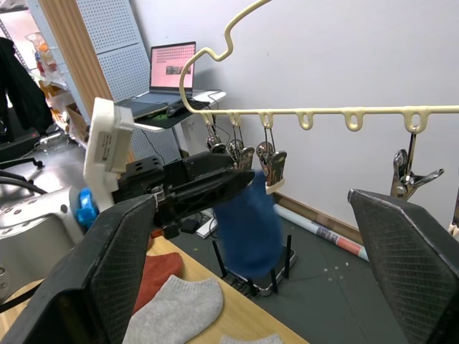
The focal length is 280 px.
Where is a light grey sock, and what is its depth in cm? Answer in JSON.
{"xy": [183, 307], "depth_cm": 39.3}
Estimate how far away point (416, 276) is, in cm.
6.8
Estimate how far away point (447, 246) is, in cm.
6.4
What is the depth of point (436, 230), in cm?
6.8
